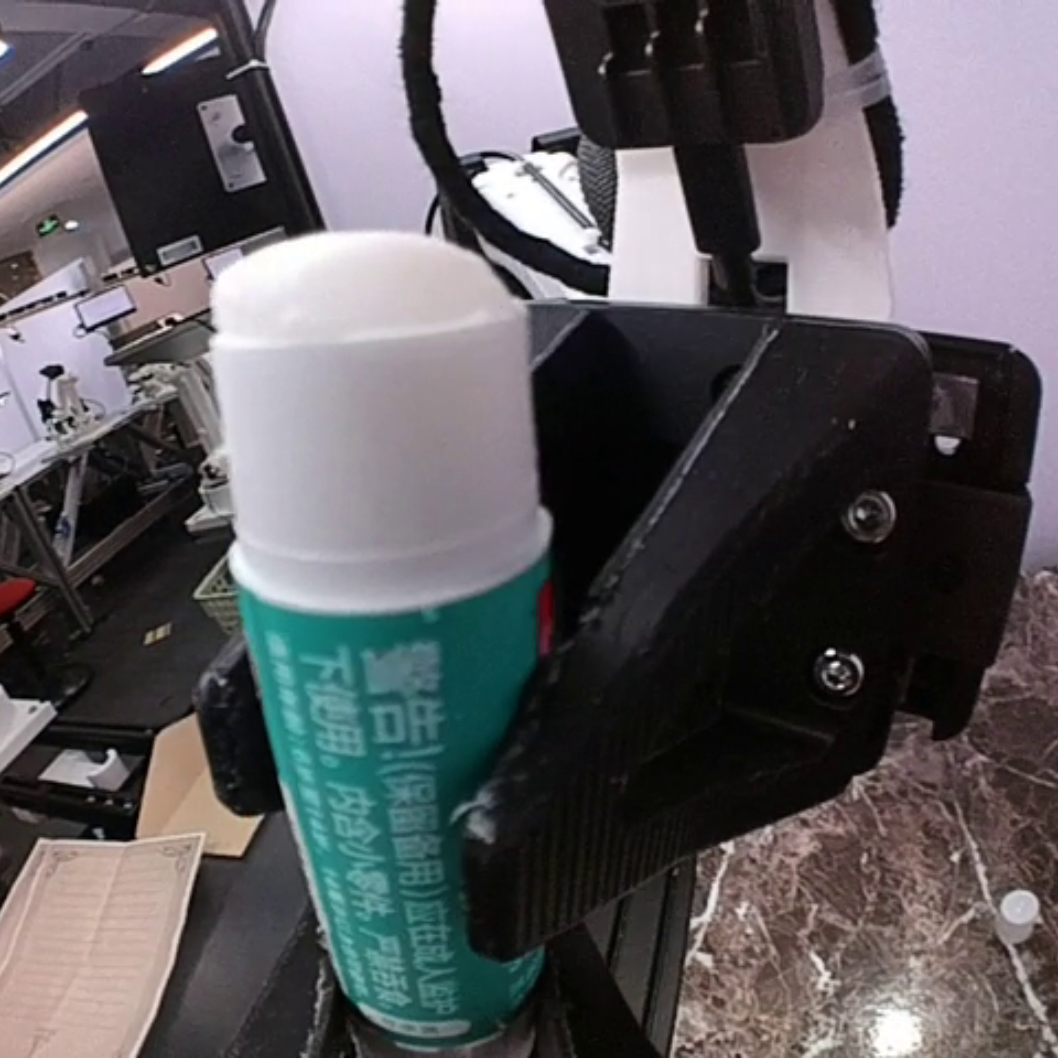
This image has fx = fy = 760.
Question: open gripper how much for the white domed cap @ (371,353)? No need to be exact.
Answer: 2 cm

Question: Distance of the glue stick @ (391,556) from the lens? No need to be exact.
Answer: 5 cm

